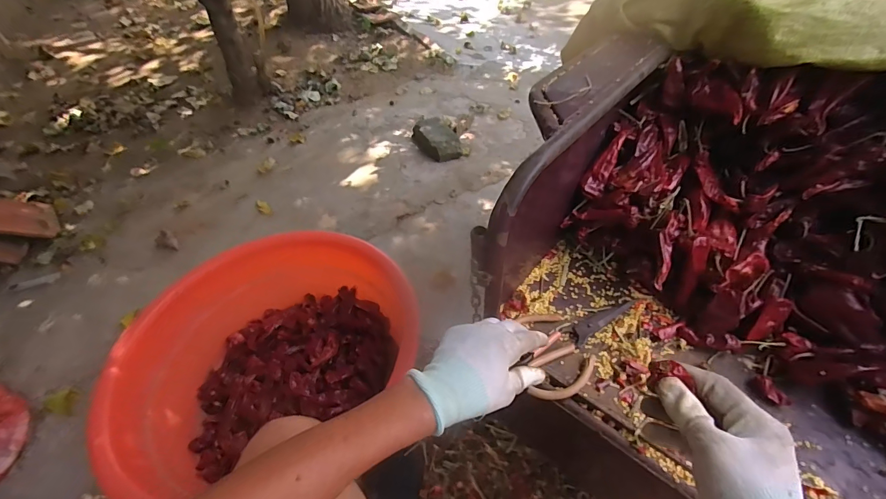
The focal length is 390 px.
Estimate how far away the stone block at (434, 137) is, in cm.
146.3
